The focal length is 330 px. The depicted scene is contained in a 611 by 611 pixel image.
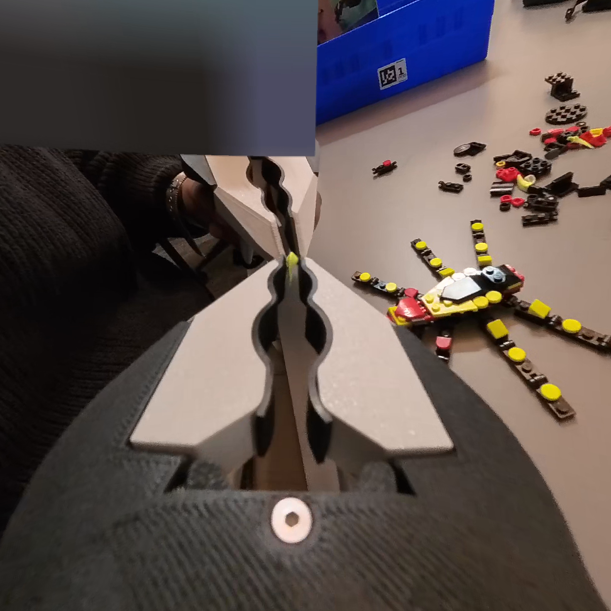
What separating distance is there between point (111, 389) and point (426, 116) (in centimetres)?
48.2

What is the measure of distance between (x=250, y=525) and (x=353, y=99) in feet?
1.899

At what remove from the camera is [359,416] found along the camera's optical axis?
71 mm

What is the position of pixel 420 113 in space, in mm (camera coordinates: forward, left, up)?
(435, -152, 255)

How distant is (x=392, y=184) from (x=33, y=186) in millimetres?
308

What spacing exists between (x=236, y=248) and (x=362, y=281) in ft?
0.350

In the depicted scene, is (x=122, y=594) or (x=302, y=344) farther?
(x=302, y=344)

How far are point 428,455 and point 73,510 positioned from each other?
0.062 meters

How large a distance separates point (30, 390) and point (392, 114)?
0.504 metres

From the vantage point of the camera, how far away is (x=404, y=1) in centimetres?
56.4

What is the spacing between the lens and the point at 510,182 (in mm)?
291

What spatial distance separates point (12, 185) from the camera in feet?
0.572

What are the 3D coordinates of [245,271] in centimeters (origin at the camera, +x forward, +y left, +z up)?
(148.7, 27.3, 15.8)

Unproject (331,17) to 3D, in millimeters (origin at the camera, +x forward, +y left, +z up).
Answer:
(491, -39, 441)

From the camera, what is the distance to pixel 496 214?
10.85 inches

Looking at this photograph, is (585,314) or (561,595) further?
(585,314)

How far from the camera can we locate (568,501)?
6.05 inches

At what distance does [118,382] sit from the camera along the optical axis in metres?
0.076

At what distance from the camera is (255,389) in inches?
2.98

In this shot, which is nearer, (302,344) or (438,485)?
(438,485)

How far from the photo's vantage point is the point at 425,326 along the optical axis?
0.712 ft
